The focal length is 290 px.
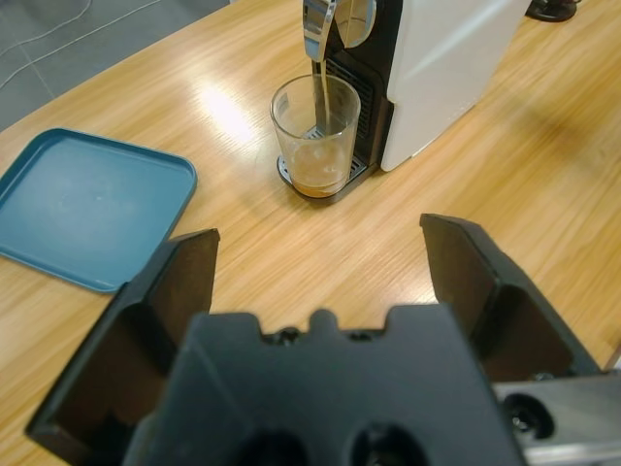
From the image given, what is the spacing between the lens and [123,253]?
303 mm

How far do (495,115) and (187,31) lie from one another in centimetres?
47.0

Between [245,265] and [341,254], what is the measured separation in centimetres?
9.8

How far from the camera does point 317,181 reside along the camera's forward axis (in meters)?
0.276

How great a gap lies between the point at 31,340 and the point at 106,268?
0.093 metres

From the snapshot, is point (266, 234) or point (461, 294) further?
point (266, 234)

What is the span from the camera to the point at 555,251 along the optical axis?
0.288m

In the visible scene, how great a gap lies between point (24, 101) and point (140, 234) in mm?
1980

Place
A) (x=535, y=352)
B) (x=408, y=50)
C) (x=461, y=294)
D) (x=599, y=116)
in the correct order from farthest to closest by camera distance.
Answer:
(x=599, y=116) → (x=408, y=50) → (x=461, y=294) → (x=535, y=352)

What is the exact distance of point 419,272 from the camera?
0.937 ft

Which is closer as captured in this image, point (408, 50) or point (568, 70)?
point (408, 50)

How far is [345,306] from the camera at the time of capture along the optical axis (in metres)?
0.275

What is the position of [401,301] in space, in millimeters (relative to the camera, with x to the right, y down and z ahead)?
(80, 47, 275)

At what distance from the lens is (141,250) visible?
11.92 inches

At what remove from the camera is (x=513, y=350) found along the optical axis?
7.5 cm

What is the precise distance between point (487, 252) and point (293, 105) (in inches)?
9.14

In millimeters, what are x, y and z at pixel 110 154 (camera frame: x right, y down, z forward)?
(-256, -120, 355)

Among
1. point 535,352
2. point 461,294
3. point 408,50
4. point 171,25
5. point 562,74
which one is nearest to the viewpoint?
point 535,352

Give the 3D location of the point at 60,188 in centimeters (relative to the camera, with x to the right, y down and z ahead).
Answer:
(-30.5, -7.5, 33.8)

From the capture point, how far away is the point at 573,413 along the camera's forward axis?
4.5 cm

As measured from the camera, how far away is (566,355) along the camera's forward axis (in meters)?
0.060

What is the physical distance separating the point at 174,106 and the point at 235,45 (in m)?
0.141

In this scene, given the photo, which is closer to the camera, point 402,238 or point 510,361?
point 510,361
